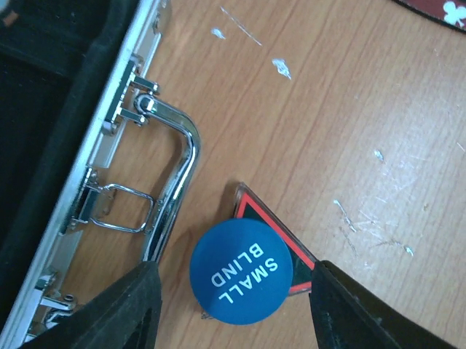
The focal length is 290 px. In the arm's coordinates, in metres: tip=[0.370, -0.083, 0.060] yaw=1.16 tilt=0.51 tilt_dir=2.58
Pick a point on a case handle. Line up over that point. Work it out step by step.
Case handle: pixel (183, 171)
Going straight down, the gripper lands at: (228, 257)
Offset right in the picture: about -0.021 m
Offset up in the picture: about 0.040 m
Picture right, in the arm's axes = (cos(yaw), sin(yaw)) = (cos(1.16), sin(1.16)) = (0.399, 0.917)
Picture up, in the arm's axes = (-sin(yaw), cos(yaw)) = (-0.917, 0.399)
Move = offset right * picture right + offset up * picture up = -0.021 * (0.399, 0.917) + 0.040 * (-0.917, 0.399) = (-0.045, -0.003) m
Target = tip + move = (0.370, -0.083) + (-0.045, -0.003) = (0.325, -0.086) m
Distance to move = sqrt((-0.045)^2 + (-0.003)^2) = 0.045 m
Already lined up (within 0.02 m)? 0.045 >= 0.02, so no
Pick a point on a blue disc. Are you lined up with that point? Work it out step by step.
Blue disc: pixel (242, 270)
Going straight down, the gripper lands at: (228, 257)
Offset right in the picture: about 0.006 m
Offset up in the picture: about -0.006 m
Picture right, in the arm's axes = (cos(yaw), sin(yaw)) = (cos(1.16), sin(1.16)) = (0.399, 0.917)
Picture up, in the arm's axes = (-sin(yaw), cos(yaw)) = (-0.917, 0.399)
Move = offset right * picture right + offset up * picture up = 0.006 * (0.399, 0.917) + (-0.006) * (-0.917, 0.399) = (0.008, 0.003) m
Target = tip + move = (0.370, -0.083) + (0.008, 0.003) = (0.378, -0.080) m
Distance to move = sqrt(0.008^2 + 0.003^2) = 0.009 m
Lined up (within 0.02 m)? 0.009 < 0.02, so yes
